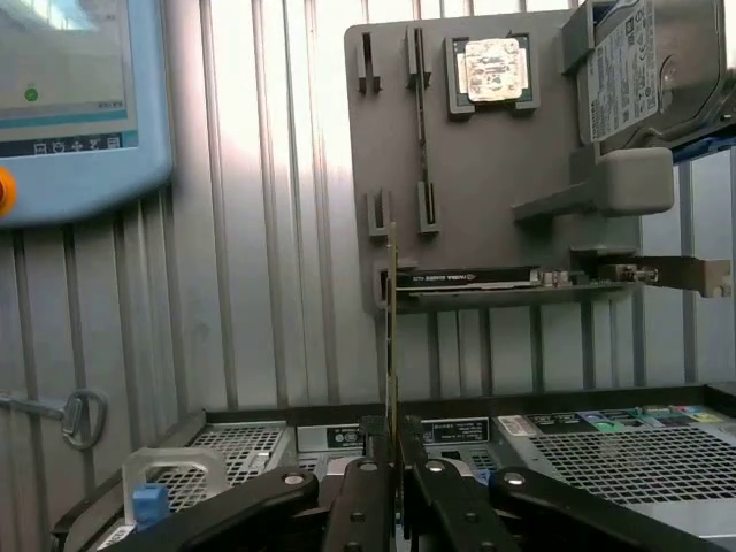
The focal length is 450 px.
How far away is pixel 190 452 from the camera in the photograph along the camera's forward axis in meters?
0.219

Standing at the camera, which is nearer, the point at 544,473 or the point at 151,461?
the point at 151,461

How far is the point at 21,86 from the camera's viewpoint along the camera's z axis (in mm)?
313

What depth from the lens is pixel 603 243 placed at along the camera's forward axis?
0.340 metres

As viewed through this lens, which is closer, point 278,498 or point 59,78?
point 278,498

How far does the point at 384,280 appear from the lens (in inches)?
12.02

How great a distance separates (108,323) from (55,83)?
0.176m

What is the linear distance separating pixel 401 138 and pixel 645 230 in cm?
20.0

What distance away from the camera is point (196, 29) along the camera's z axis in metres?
0.342

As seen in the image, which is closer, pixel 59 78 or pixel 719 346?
pixel 59 78

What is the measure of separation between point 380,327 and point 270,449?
0.117m

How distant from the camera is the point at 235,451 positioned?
0.299 metres

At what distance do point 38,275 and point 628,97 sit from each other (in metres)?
0.430

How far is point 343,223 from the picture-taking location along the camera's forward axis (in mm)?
346

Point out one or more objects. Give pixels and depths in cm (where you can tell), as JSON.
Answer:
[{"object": "teach pendant", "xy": [70, 105], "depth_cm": 31.2}, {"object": "upright card", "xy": [392, 334]}]

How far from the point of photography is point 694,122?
0.705 feet

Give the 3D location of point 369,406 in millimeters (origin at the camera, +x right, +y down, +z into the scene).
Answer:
(2, 92, 335)

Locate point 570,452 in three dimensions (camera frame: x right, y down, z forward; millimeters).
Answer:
(122, 102, 269)
